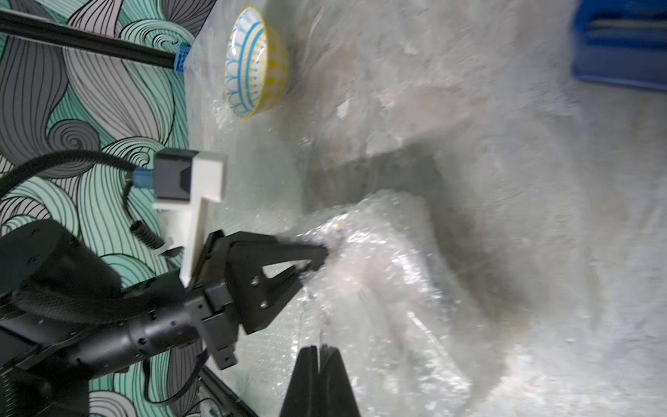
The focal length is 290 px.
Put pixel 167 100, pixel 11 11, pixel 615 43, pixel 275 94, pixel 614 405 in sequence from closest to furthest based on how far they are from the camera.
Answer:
pixel 615 43, pixel 614 405, pixel 275 94, pixel 11 11, pixel 167 100

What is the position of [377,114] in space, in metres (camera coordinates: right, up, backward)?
(0.039, 0.080, -0.264)

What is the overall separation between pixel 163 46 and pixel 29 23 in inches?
9.74

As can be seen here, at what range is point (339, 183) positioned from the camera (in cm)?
30.1

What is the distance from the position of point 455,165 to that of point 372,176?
0.245 feet

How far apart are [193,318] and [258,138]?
276 mm

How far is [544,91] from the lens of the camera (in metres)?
0.179

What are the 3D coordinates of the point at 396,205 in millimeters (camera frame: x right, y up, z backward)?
(41, 2, -194)

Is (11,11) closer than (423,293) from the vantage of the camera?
No

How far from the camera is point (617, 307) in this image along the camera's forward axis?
0.535ft

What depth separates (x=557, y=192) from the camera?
0.581ft

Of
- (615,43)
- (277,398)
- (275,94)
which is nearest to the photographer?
(615,43)

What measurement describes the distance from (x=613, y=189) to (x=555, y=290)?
60mm

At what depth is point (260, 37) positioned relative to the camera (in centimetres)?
35.8

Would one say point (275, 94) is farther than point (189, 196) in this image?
Yes

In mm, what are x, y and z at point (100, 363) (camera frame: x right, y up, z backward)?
(-181, -112, -215)

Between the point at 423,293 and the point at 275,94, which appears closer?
the point at 423,293

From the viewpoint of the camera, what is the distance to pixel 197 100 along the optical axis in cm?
63.4

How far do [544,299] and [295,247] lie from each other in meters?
0.168

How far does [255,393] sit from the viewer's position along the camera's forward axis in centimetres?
46.4

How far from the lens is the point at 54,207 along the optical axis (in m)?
0.579

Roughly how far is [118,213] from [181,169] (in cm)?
62.1

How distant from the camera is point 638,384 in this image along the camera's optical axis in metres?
0.159
